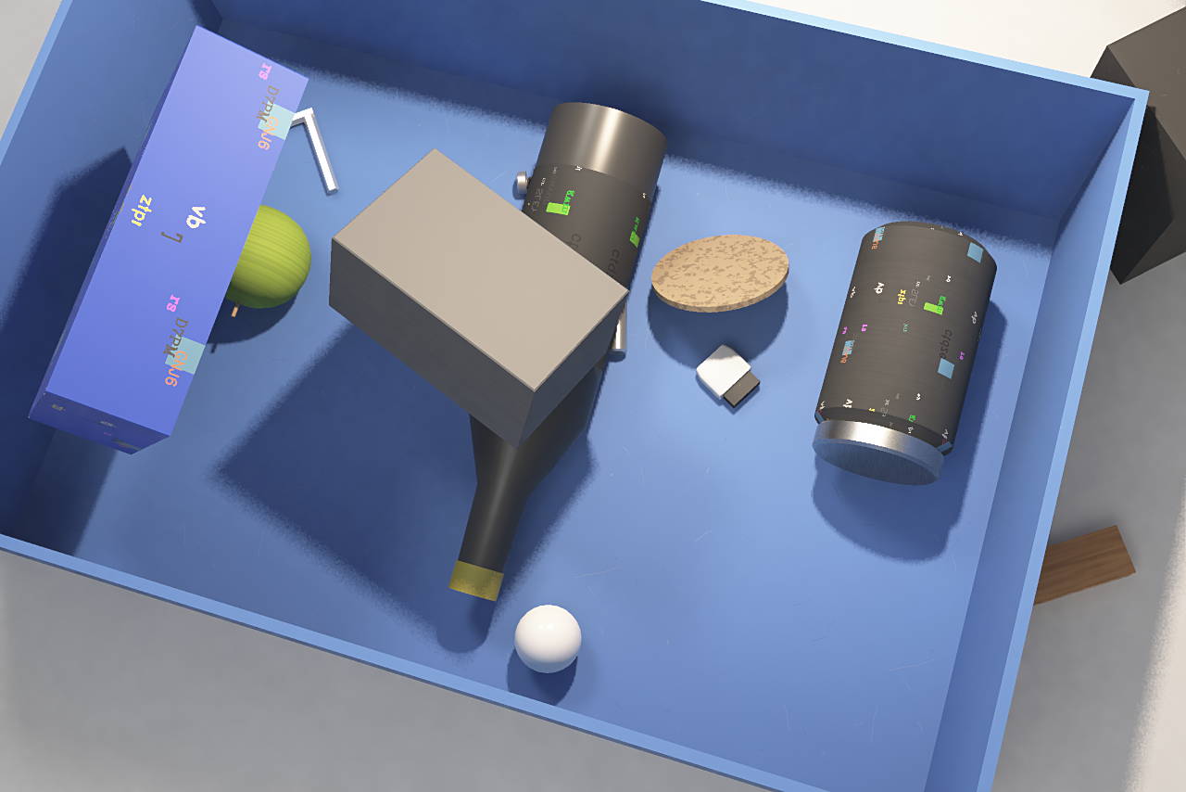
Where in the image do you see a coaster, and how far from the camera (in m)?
(720, 273), 0.876 m

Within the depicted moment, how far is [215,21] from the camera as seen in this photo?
98.2 cm

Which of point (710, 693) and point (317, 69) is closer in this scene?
point (710, 693)

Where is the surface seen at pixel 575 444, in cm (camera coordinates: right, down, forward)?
(-1.1, 3.1, 88.8)

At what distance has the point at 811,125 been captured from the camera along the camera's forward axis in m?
0.880

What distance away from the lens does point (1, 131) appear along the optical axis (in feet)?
3.232

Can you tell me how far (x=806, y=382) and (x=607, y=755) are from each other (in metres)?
0.260

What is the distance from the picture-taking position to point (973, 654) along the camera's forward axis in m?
0.774

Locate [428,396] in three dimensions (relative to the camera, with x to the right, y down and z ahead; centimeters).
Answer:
(-10.6, 0.0, 90.5)

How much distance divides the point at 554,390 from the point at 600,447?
0.123 metres

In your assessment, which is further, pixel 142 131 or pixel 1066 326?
pixel 142 131

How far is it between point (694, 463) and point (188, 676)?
341mm

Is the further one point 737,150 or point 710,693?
point 737,150

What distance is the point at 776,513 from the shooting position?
867mm

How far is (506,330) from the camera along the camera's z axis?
0.743 meters

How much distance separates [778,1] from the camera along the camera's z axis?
96.4cm

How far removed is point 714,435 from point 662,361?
5.9cm

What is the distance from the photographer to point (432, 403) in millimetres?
903

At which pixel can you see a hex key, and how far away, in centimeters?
(318,147), 95.1 centimeters
